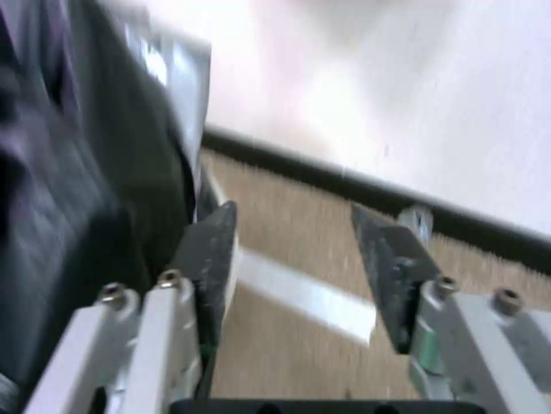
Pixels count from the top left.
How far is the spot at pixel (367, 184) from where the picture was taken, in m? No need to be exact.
Somewhere near 0.57 meters.
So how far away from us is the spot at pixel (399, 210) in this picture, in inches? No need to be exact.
It's about 21 inches away.
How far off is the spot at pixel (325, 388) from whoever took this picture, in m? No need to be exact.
The spot at pixel (325, 388) sits about 0.42 meters away.
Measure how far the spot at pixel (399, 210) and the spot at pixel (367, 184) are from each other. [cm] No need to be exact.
7 centimeters or so.
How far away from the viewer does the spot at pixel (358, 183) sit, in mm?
Looks like 575 millimeters.
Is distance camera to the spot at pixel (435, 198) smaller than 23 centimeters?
Nope
